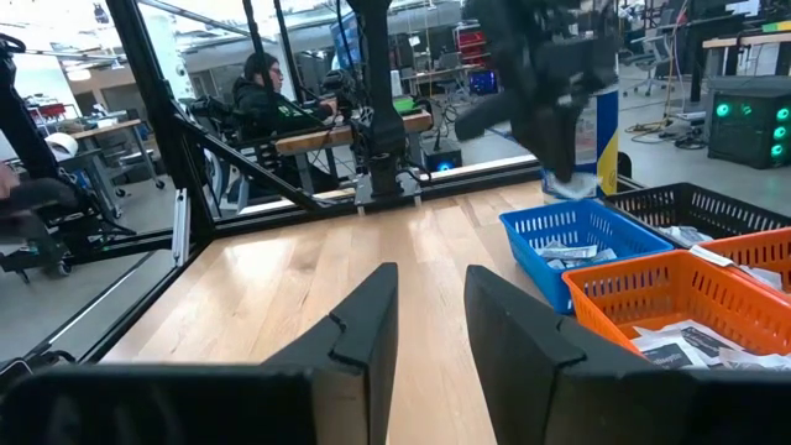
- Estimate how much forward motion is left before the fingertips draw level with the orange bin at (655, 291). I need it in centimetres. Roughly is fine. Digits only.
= 22
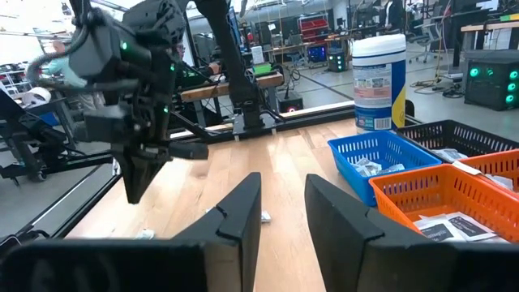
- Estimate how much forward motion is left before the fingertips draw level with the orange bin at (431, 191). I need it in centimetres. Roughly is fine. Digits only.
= 22
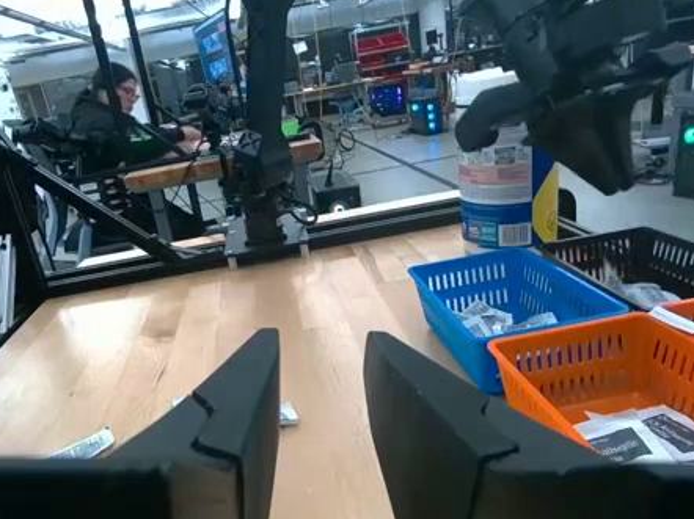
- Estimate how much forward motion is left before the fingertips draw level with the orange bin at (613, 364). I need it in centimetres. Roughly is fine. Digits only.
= 22
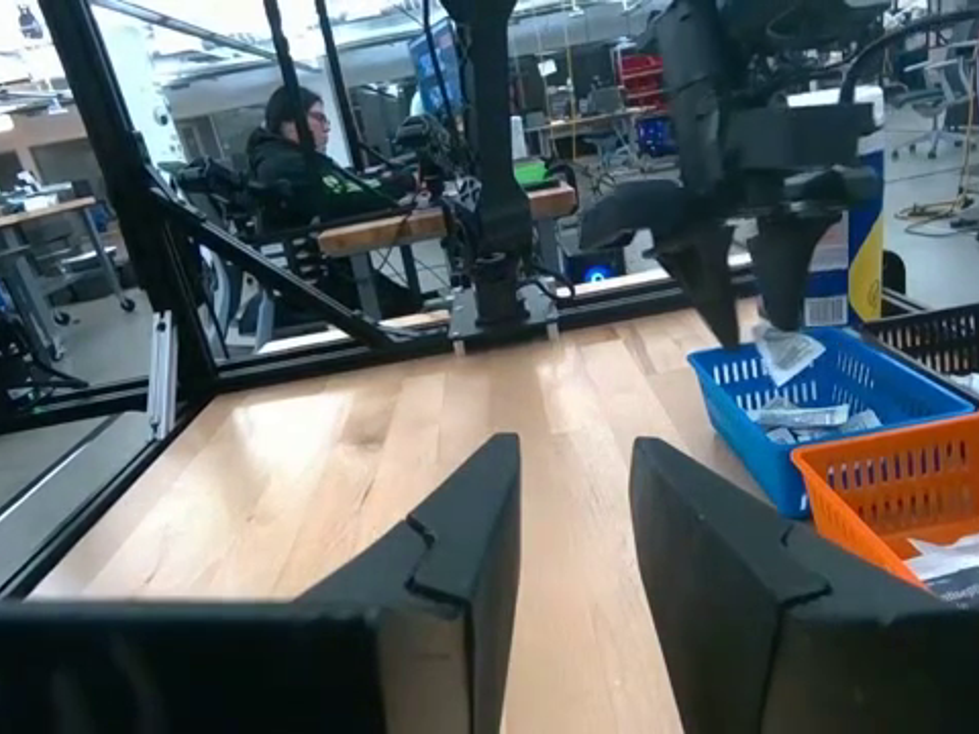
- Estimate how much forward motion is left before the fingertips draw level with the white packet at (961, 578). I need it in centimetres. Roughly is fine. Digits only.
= 16
